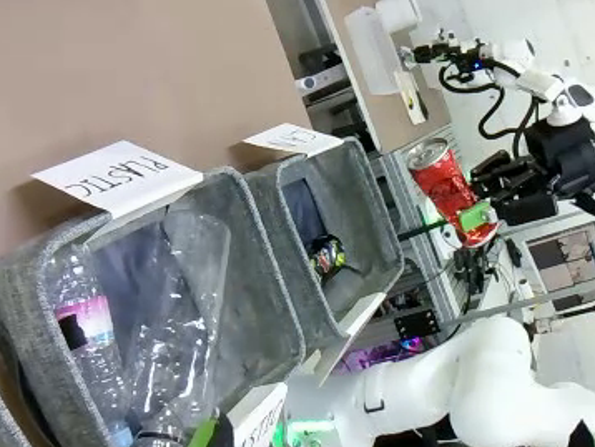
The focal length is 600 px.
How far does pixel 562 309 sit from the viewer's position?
9.185 ft

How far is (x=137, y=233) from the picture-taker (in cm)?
59.4

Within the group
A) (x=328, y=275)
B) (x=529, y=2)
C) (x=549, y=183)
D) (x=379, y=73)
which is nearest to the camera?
(x=549, y=183)

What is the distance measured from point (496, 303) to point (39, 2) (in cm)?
217.9

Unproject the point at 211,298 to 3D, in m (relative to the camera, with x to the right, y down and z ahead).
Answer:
(-0.093, 0.079, 0.642)

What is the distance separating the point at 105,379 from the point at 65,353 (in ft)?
0.442

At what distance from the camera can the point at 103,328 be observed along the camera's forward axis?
19.69 inches

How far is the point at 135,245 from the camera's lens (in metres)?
0.587

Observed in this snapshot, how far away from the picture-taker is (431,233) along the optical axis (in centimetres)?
194.5

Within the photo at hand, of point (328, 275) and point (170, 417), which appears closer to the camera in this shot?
point (170, 417)

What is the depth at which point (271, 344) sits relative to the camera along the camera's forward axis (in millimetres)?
644

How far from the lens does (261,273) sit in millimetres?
630

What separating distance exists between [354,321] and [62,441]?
0.418 m

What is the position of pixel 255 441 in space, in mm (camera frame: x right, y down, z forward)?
(-43, 207, 551)

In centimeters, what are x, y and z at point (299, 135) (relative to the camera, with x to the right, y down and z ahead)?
(0.2, -12.2, 82.9)

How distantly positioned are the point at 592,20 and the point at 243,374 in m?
3.094

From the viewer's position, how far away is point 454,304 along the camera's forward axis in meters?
2.048

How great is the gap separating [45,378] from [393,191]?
5.391 feet

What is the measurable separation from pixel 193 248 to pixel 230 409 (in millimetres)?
173

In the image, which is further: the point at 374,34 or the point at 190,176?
the point at 374,34

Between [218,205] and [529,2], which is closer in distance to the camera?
[218,205]

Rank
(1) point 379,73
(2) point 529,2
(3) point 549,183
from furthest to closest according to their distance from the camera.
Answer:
1. (2) point 529,2
2. (1) point 379,73
3. (3) point 549,183

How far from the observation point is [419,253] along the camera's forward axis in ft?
6.480
